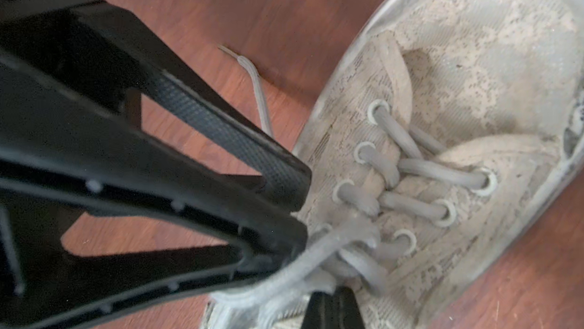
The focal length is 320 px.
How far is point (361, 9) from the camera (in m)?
0.167
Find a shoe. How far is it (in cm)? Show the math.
Position in the image: (468, 106)
Endpoints: (312, 112), (502, 253)
Apparent size = √((502 − 312)² + (253 − 112)²) = 237 px
Real size ≈ 8.2 cm
Depth = focal length × real size ÷ apparent size = 320 × 8.2 ÷ 237 = 11.1 cm
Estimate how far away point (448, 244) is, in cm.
10.4
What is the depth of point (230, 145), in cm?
9.1
